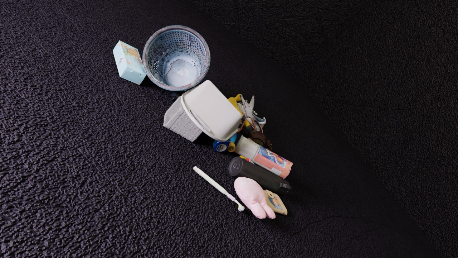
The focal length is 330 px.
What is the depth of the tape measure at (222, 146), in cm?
113.1
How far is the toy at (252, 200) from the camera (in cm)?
100.8
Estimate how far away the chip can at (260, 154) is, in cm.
120.6
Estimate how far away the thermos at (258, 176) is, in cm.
112.4
